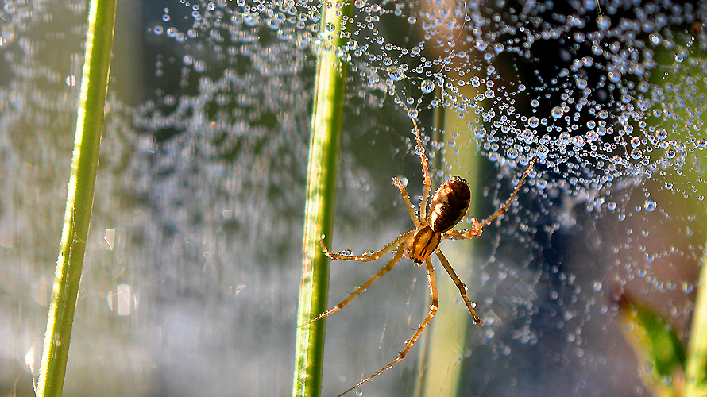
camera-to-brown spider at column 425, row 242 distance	3.7 cm.
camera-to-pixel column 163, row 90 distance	3.7 cm.
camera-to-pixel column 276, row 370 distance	4.1 cm.
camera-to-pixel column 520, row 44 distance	3.1 cm.
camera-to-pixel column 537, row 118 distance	3.1 cm.
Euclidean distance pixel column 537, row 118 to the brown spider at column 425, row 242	1.0 cm.
